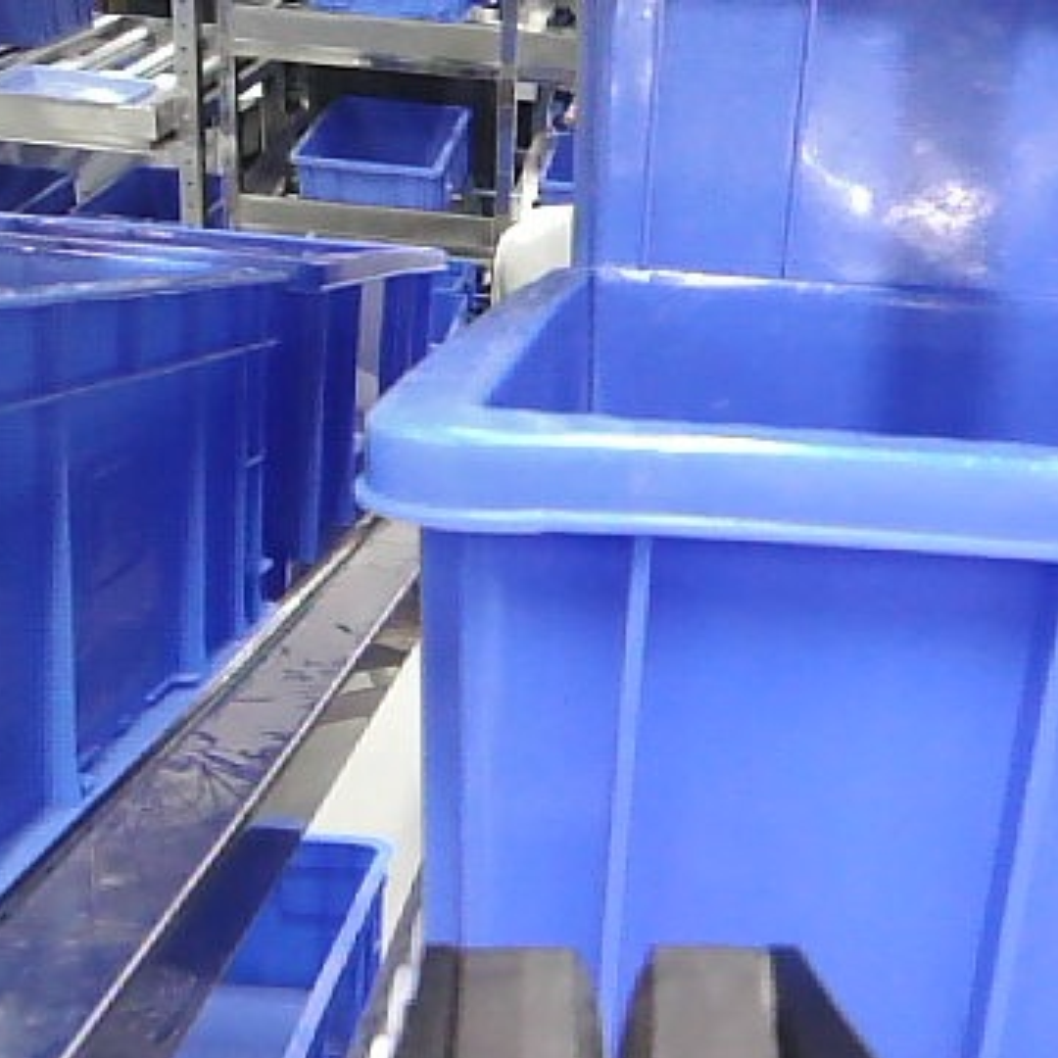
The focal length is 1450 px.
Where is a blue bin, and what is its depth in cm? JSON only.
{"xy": [371, 148], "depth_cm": 271.1}
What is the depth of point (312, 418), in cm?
70.2
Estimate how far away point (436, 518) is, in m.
0.22
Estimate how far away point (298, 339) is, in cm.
66.2
